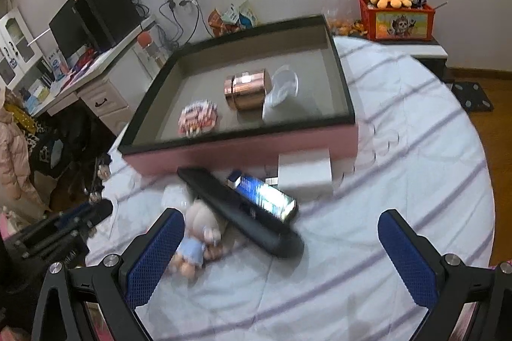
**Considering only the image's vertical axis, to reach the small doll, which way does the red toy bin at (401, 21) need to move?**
Down

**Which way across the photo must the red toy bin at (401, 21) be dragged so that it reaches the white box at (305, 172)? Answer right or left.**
Left

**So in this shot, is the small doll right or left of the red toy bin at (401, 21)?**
Left

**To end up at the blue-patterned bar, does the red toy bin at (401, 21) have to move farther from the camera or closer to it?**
Closer

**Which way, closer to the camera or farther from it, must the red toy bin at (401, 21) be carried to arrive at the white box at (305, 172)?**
Closer

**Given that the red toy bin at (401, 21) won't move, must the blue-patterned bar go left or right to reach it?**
Right

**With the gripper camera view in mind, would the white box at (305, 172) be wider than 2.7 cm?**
Yes

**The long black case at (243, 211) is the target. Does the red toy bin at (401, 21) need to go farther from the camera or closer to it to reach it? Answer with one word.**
Closer

